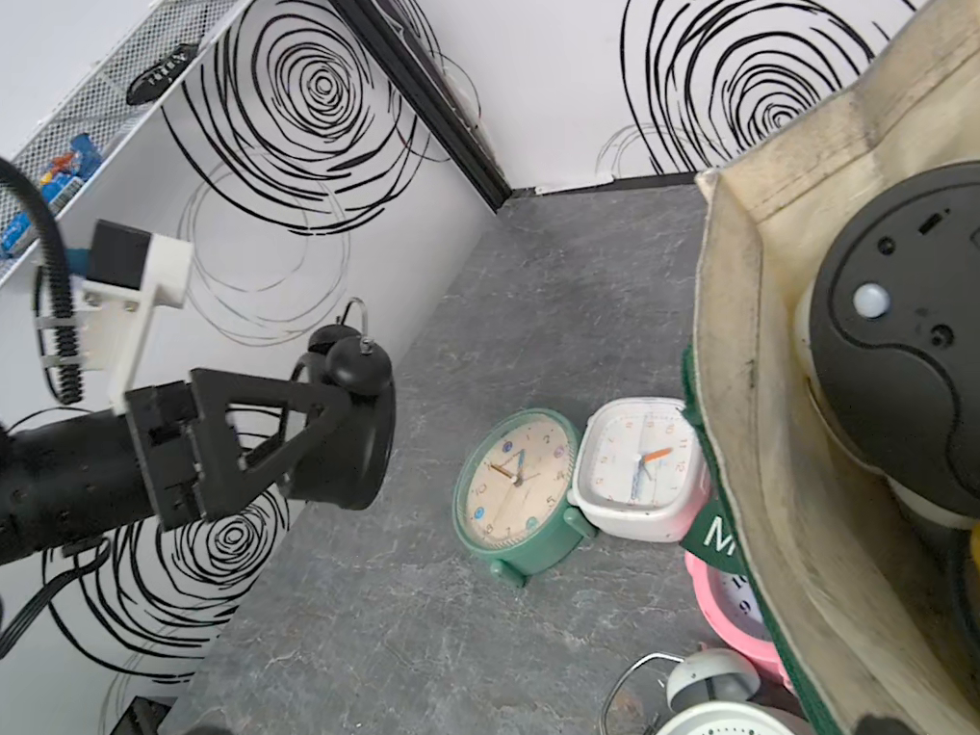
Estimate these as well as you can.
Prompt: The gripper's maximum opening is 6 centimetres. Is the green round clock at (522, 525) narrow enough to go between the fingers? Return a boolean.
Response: false

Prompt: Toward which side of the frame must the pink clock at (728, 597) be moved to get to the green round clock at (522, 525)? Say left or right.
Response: left

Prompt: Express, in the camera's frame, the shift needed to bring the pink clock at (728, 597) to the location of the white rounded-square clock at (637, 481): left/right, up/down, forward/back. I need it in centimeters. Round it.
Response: 4 centimetres left, 5 centimetres up, 7 centimetres forward

